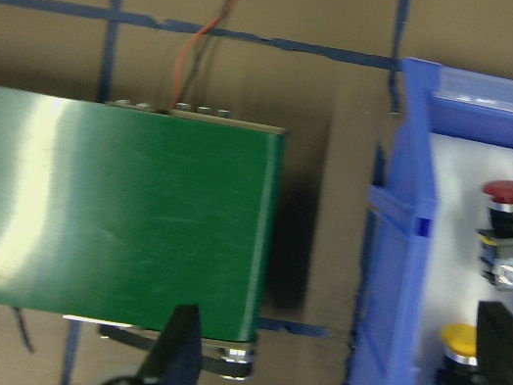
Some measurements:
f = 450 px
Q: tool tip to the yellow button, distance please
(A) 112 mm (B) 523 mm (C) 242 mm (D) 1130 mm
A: C
